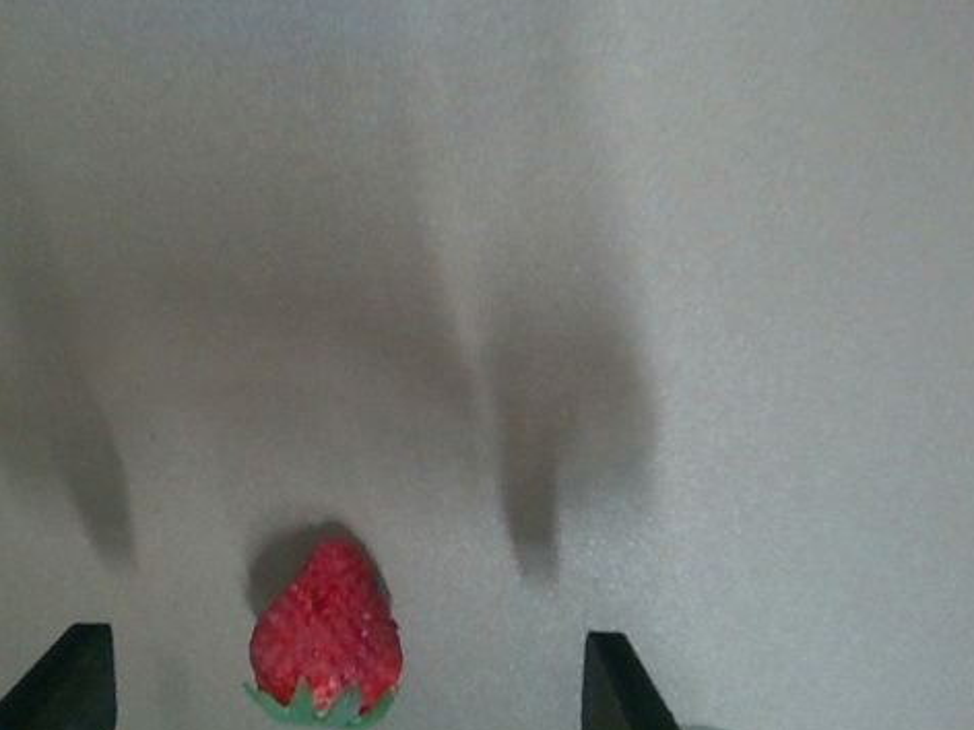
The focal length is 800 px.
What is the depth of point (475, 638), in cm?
17.9
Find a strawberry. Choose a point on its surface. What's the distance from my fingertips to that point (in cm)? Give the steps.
Where the fingertips would meet: pixel (350, 690), depth ≈ 16.4 cm
Strawberry: pixel (327, 656), depth ≈ 15.3 cm
Ahead = object depth − fingertip depth = 15.3 − 16.4 = -1.1 cm
Right of the fingertips ≈ -0.4 cm
Down from the fingertips ≈ -1.1 cm
Straight-line distance = √(ahead² + right² + down²) = √((-1.1)² + (-0.4)² + (-1.1)²) = 1.6 cm
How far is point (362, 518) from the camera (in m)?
0.173
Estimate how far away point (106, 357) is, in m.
0.168
